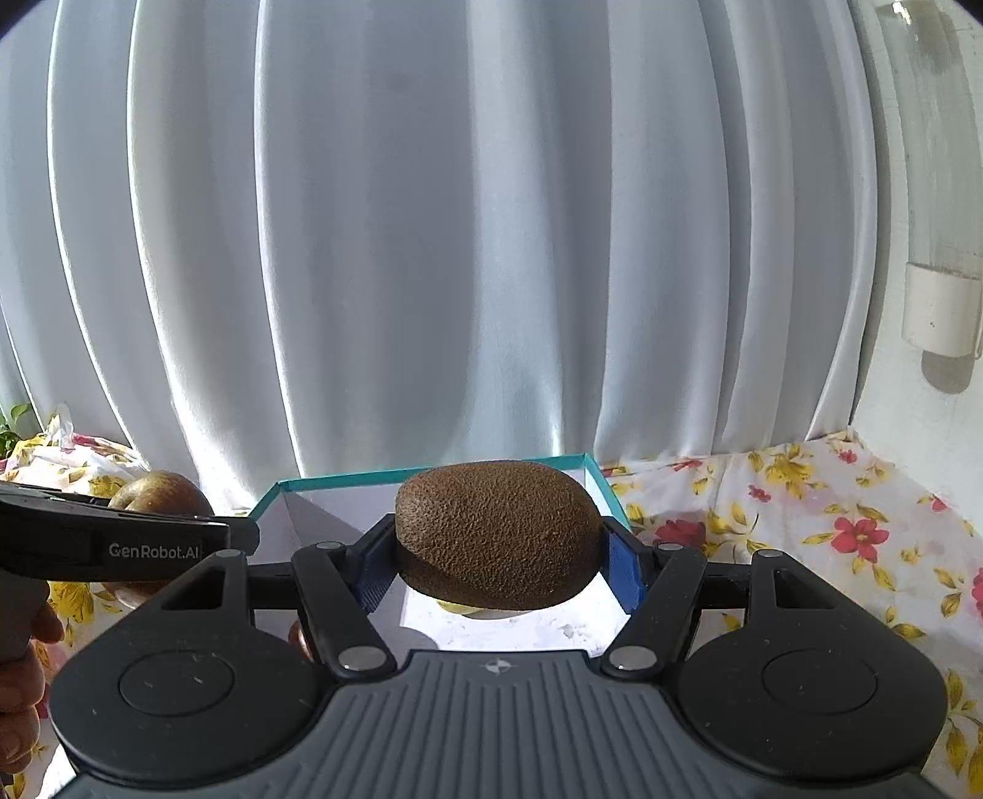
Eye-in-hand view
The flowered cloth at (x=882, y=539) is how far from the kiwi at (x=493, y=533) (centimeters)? About 46.0 cm
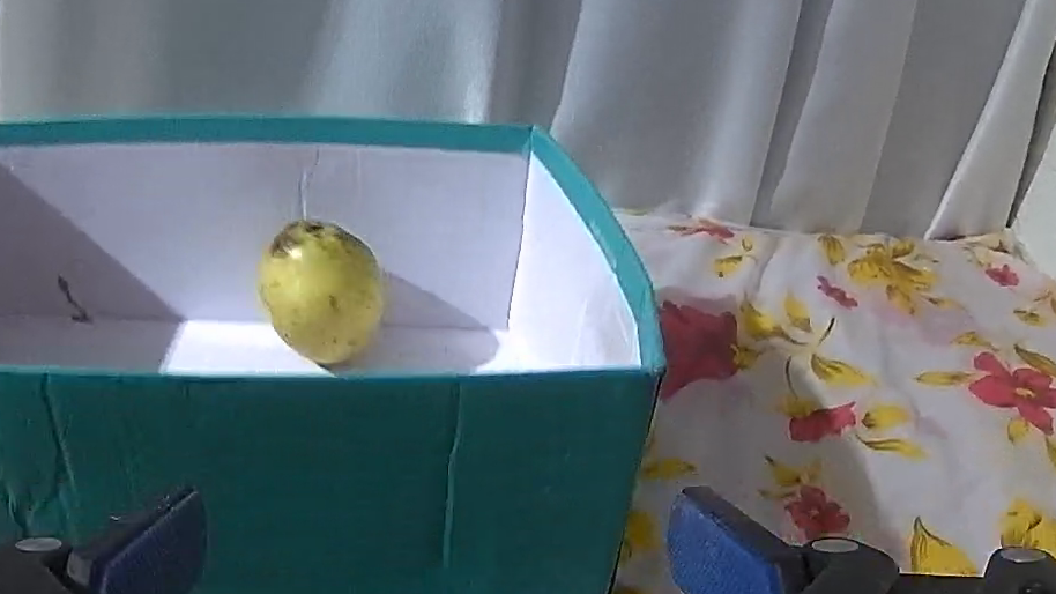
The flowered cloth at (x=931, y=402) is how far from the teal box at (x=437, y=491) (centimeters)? About 30.2 cm
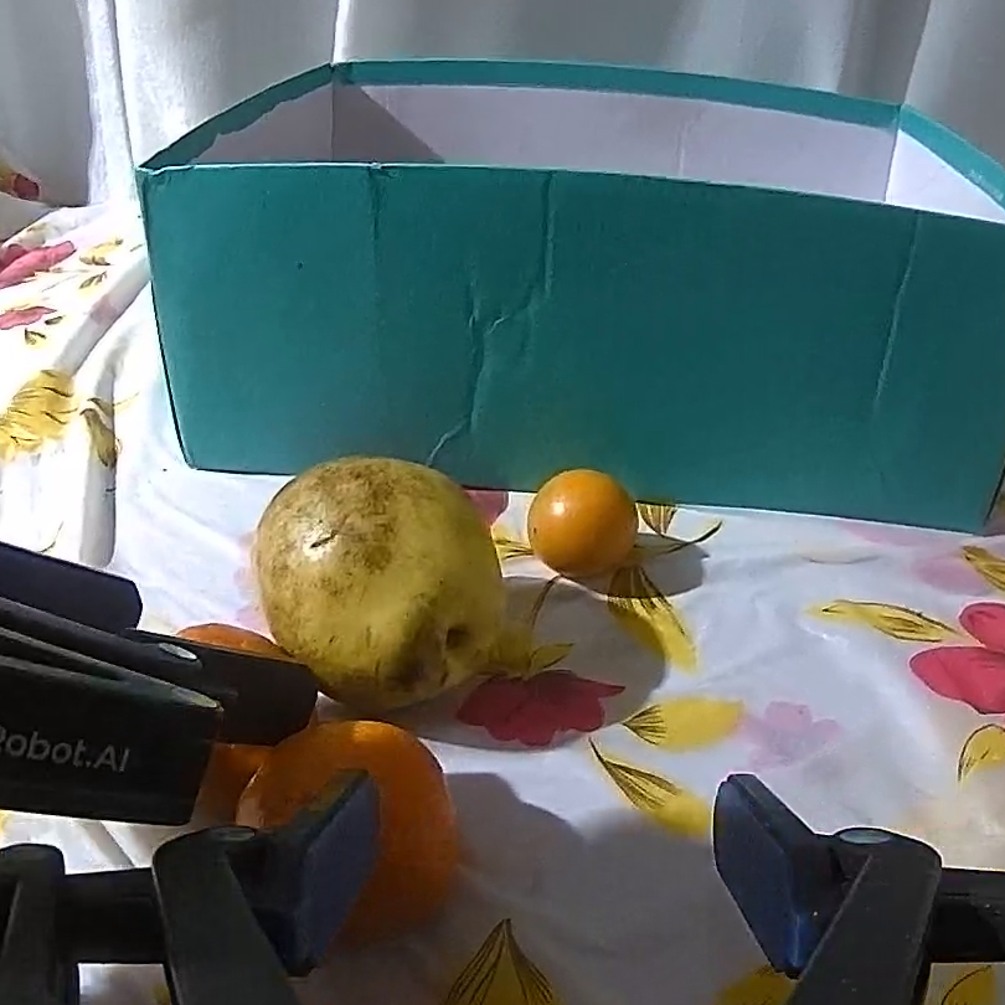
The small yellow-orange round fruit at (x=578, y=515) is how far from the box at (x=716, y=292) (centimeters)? About 7.3 cm
